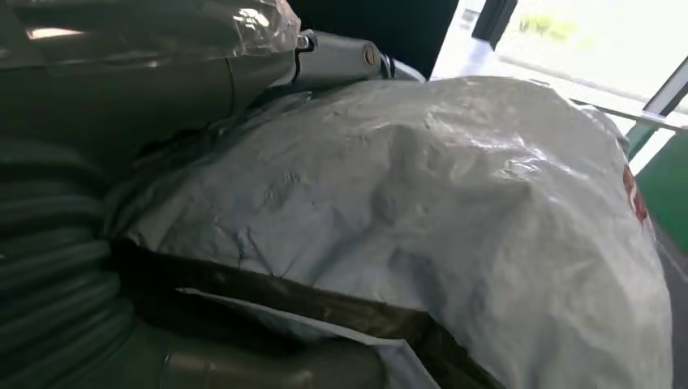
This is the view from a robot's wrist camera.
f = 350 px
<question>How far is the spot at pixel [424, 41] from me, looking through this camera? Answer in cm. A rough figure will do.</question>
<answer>approximately 27 cm</answer>
